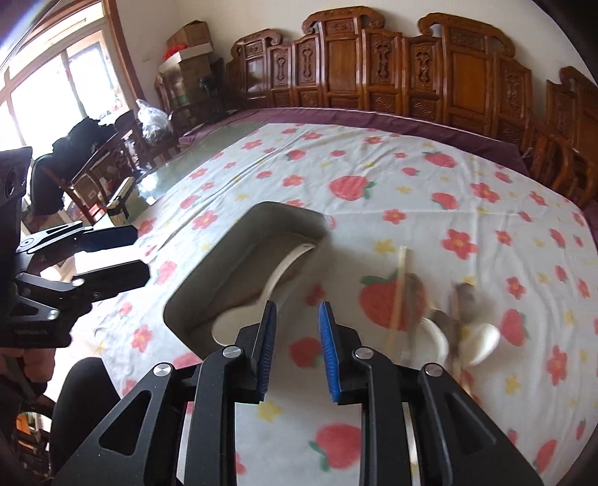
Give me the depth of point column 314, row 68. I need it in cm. 106.9 centimetres from the camera.
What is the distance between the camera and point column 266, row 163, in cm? Estimated at 51.6 centimetres.
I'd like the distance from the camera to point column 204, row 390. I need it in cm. Estimated at 5.6 centimetres.
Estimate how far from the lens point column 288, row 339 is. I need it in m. It's roughly 0.235 metres from the lens.
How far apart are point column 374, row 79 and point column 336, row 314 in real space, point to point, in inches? Around 49.4 inches, point to point.
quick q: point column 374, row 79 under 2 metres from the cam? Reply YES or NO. YES
